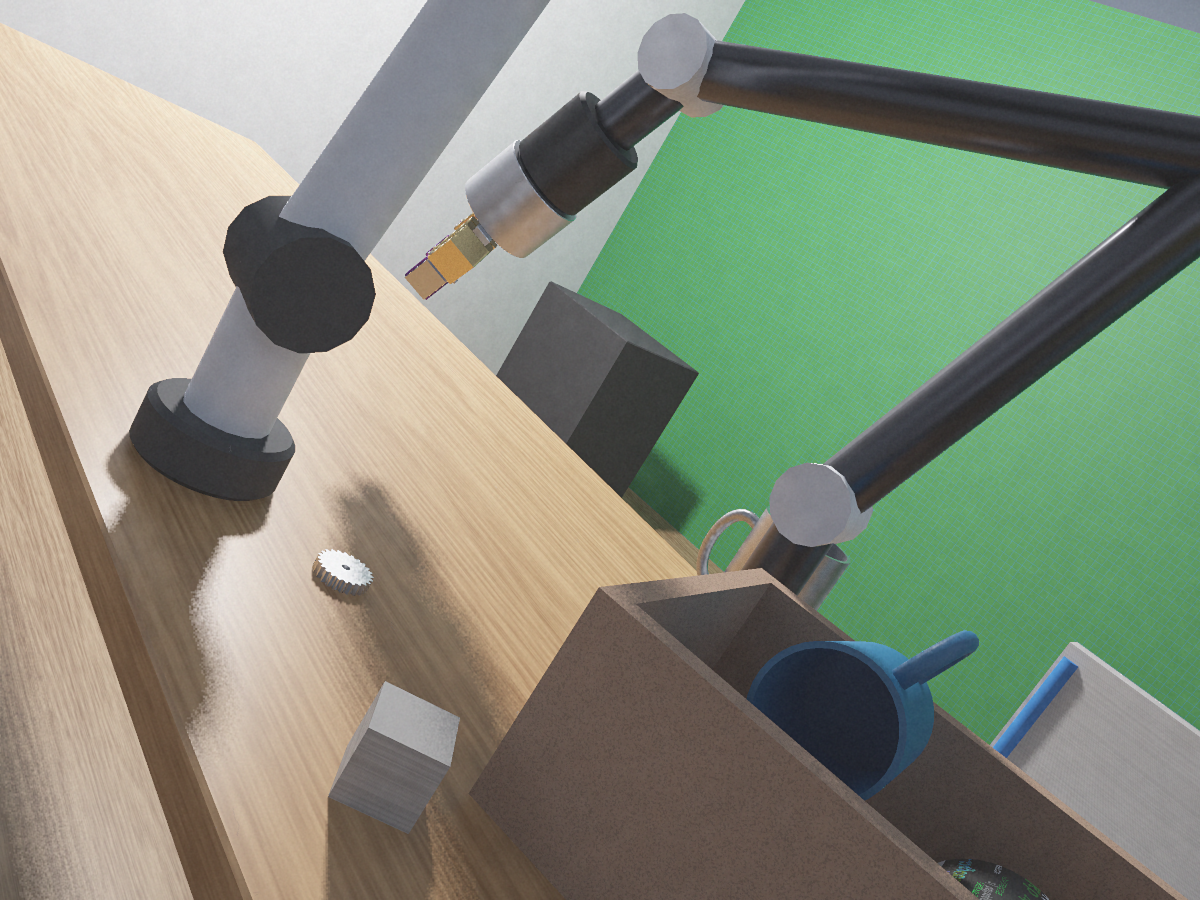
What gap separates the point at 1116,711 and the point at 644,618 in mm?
1508

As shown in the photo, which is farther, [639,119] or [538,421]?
[538,421]

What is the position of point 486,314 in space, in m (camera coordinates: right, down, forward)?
(-0.519, -0.620, 4.555)

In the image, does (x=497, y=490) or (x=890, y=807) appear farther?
(x=497, y=490)

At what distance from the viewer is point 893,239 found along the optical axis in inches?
152.34

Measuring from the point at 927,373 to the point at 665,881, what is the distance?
3529 millimetres

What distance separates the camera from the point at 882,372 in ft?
12.503

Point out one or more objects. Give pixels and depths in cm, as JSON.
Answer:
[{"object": "block", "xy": [396, 758], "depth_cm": 40.7}, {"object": "mug", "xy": [857, 703], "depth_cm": 52.1}]

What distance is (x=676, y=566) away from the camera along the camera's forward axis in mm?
936

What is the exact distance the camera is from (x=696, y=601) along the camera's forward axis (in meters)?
0.504

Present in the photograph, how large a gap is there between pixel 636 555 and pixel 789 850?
0.520 meters

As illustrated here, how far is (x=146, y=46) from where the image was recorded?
121.01 inches

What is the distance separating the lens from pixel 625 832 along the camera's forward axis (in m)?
0.422

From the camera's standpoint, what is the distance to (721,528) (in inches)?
33.24

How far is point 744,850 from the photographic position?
1.296 feet

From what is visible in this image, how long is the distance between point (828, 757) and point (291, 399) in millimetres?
491

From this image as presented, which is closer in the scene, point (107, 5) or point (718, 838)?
point (718, 838)

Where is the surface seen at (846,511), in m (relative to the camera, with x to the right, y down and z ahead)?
(0.153, 0.038, 0.619)
